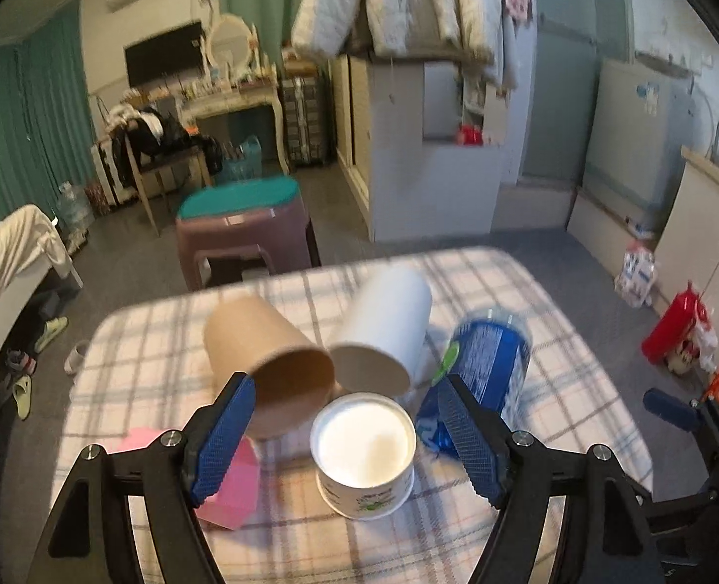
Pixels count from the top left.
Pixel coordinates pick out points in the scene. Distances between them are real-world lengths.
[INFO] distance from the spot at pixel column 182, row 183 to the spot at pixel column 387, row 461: 266.5 centimetres
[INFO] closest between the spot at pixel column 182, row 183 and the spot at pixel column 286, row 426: the spot at pixel column 286, row 426
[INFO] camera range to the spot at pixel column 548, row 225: 146.4 centimetres
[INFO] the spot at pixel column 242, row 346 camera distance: 18.6 centimetres
